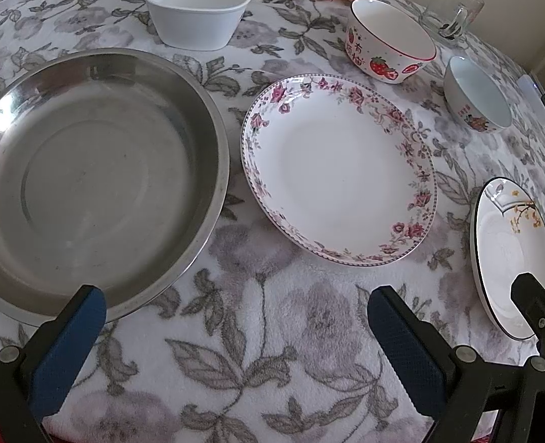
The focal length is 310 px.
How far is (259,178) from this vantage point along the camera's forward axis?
23.3cm

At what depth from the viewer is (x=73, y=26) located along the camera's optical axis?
259 mm

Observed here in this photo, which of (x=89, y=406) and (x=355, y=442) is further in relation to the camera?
(x=355, y=442)

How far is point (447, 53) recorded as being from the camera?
398 mm

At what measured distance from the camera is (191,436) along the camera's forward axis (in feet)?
0.56

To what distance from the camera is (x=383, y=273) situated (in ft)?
0.79

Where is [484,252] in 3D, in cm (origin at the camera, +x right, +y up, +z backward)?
(22.7, -3.7, -27.4)

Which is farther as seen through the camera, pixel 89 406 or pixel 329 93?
pixel 329 93

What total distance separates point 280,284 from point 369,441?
6.04 inches

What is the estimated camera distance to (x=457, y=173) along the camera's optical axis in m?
0.30

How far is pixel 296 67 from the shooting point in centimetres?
29.8

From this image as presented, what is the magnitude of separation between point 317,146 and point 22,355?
0.25 m

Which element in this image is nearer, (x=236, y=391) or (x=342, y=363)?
(x=236, y=391)

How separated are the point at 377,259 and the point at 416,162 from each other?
0.370 feet

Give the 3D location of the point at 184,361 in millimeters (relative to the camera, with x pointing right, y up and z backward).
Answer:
(-56, -95, -187)

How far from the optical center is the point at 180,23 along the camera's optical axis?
23.4cm

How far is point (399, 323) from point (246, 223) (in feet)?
0.51
